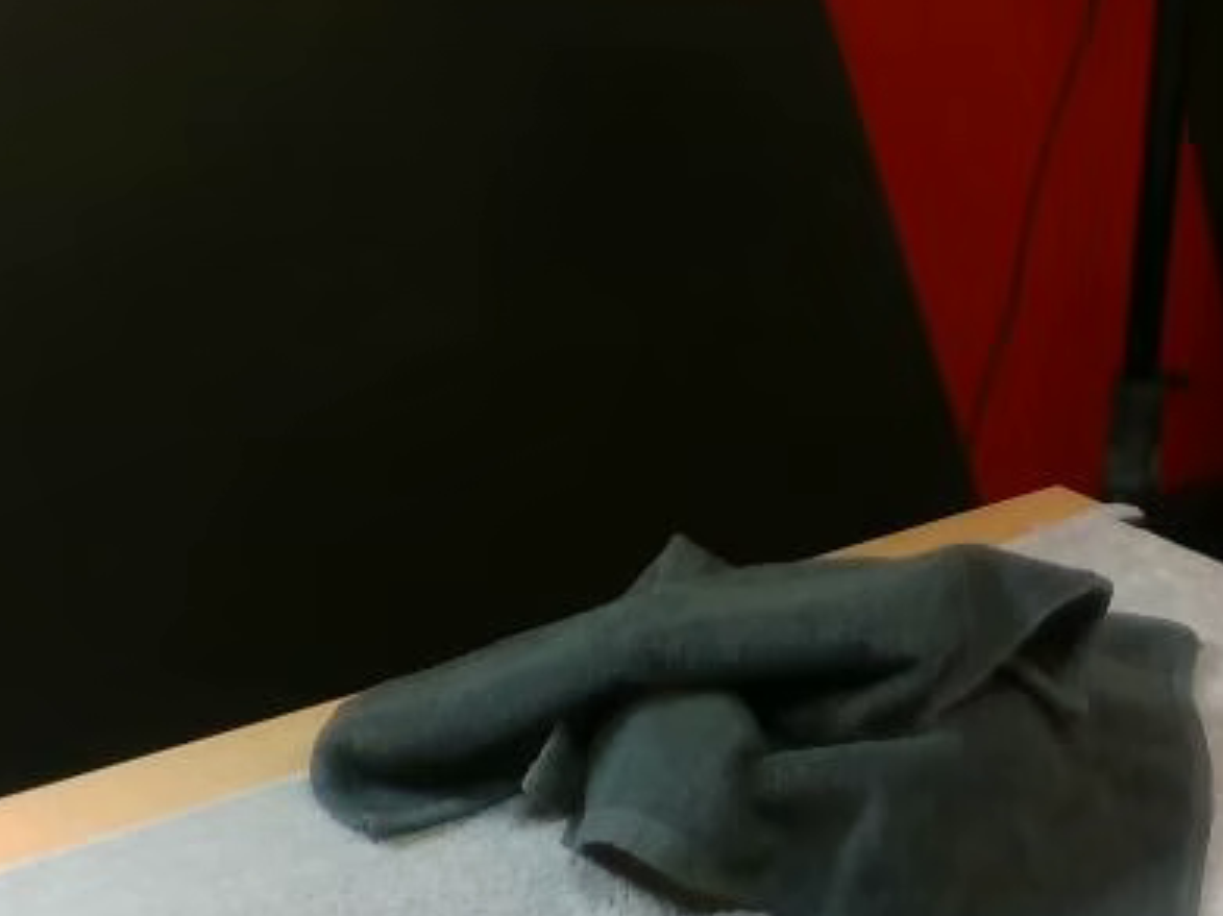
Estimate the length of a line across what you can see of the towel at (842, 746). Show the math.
Actual span ~ 29.5 cm
Opposite edges: (441, 666), (1208, 819)
Apparent span = sqrt((1208 - 441)**2 + (819 - 666)**2) = 782 px
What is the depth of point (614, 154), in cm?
108.6
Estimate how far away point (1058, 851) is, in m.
0.658
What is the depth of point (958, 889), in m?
0.640
